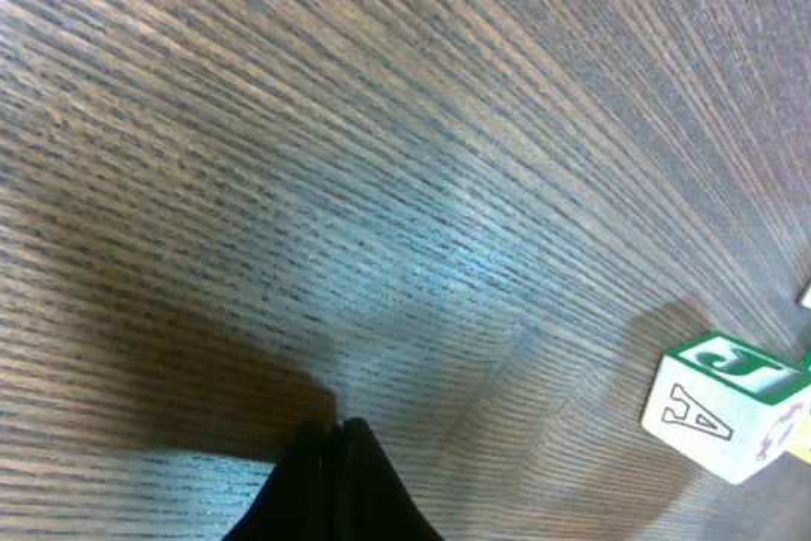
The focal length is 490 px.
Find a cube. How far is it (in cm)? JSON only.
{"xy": [726, 411], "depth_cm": 14.2}
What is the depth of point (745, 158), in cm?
13.4
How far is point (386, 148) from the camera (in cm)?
8.0
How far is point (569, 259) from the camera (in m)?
0.114
